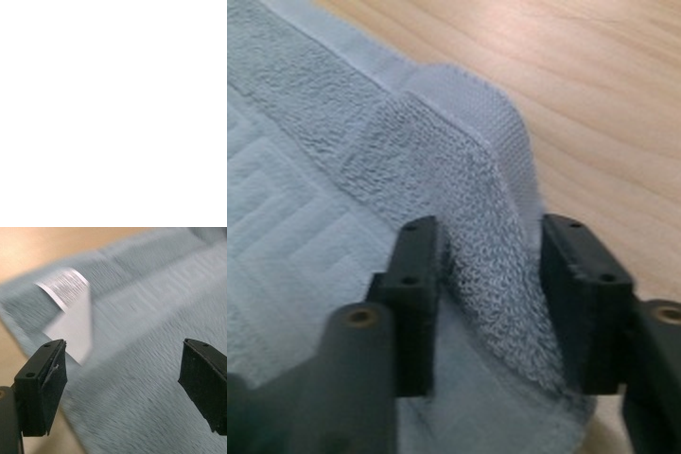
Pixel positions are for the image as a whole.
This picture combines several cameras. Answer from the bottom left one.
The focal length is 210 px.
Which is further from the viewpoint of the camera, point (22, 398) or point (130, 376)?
point (130, 376)

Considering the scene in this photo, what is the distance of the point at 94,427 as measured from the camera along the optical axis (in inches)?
4.76

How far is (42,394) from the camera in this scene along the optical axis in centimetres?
6.8

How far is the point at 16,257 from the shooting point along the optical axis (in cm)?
17.7

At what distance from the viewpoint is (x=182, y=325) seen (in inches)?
7.13

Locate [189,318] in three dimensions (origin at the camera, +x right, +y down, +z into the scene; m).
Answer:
(0.068, -0.020, 0.188)

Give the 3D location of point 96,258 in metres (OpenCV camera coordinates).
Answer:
(-0.016, -0.080, 0.201)

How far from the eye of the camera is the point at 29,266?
0.575 ft

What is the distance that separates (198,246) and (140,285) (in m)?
0.12

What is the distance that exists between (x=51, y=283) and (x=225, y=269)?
0.663 feet

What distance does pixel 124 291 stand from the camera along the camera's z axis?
0.609 feet

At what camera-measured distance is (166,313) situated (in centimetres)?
18.4

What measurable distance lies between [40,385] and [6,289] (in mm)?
120

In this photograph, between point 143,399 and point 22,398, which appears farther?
point 143,399

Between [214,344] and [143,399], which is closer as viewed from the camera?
[143,399]

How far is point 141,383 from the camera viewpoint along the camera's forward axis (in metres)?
0.14

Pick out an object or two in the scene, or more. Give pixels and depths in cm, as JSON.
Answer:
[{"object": "white label", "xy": [70, 312], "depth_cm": 16.0}]

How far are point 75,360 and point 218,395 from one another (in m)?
0.09
